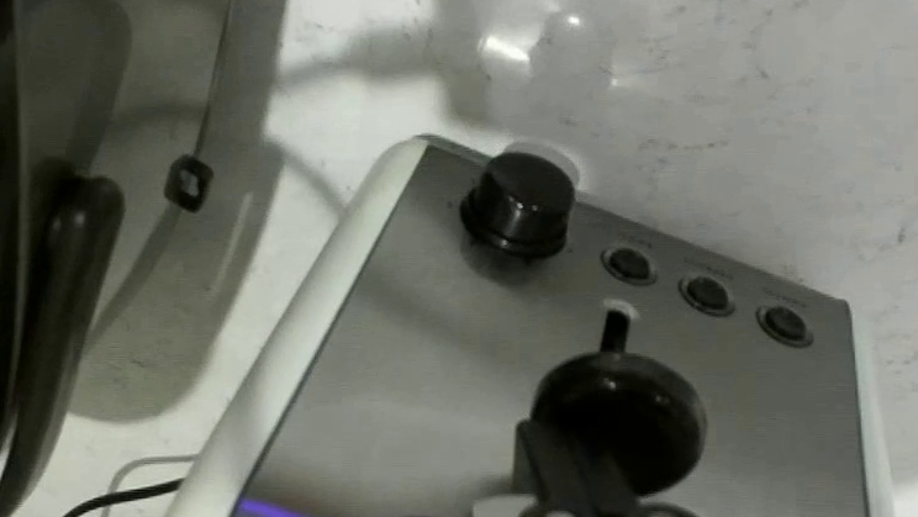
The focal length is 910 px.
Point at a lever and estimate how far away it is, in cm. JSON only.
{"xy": [640, 406], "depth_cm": 16.0}
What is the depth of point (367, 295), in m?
0.215
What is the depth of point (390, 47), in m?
0.275
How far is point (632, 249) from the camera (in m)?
0.250
